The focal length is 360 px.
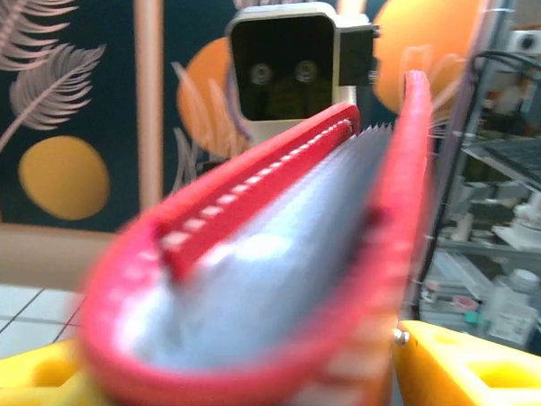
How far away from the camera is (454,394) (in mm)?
63

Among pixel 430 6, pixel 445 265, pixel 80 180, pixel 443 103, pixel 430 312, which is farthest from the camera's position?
pixel 445 265

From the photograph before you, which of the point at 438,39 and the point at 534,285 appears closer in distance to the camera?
the point at 438,39

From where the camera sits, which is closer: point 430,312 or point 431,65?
point 431,65

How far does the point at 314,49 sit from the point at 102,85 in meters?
0.64

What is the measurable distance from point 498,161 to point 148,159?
65.0 centimetres

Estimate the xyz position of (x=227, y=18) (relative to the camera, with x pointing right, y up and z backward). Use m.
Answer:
(-0.076, 0.323, -0.624)

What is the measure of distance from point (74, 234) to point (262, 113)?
75.4 centimetres

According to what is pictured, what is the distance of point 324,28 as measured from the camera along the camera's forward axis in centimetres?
13.9

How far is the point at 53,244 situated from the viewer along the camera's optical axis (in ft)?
2.56

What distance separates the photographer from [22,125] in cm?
69.7

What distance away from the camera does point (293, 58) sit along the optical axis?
0.15 metres

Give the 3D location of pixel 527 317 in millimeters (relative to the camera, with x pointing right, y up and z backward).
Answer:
(500, -223, -684)

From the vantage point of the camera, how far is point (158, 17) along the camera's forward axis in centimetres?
62.5

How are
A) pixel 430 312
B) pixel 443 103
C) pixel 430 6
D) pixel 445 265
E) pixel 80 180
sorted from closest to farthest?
1. pixel 430 6
2. pixel 443 103
3. pixel 80 180
4. pixel 430 312
5. pixel 445 265

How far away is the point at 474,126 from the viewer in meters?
0.64

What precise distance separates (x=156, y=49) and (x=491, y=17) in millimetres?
580

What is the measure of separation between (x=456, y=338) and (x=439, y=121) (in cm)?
69.4

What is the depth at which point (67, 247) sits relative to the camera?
783mm

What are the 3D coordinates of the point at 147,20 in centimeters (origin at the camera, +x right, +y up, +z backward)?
(-21.8, 32.2, -62.7)

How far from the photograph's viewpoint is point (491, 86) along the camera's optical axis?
24.50 inches

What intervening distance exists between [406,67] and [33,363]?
2.329 ft

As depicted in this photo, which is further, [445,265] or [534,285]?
[445,265]
